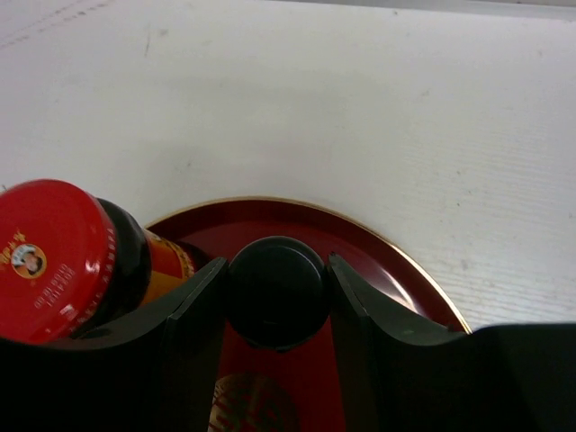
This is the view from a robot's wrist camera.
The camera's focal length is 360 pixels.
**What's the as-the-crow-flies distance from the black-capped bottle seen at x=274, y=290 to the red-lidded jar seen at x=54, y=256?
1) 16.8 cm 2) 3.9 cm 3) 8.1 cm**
3

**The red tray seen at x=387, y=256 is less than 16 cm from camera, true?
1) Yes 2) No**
2

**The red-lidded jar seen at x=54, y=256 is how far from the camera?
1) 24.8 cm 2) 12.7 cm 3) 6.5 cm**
2

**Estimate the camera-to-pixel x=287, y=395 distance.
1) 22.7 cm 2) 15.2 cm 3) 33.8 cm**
1

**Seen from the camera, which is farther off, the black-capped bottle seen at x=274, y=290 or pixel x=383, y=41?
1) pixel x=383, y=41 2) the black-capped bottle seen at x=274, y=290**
1

